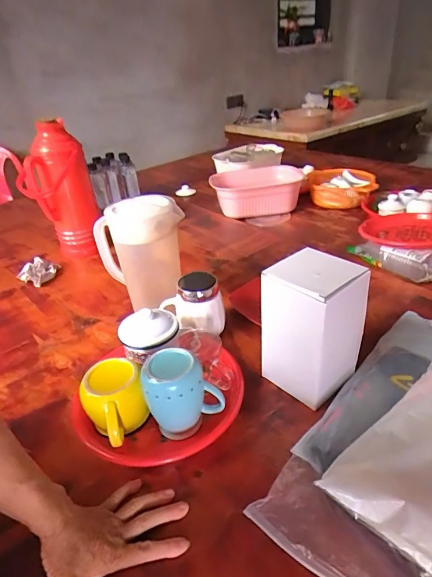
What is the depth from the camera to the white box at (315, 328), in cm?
56.9
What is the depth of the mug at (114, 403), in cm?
54.2
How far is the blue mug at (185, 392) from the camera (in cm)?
52.6
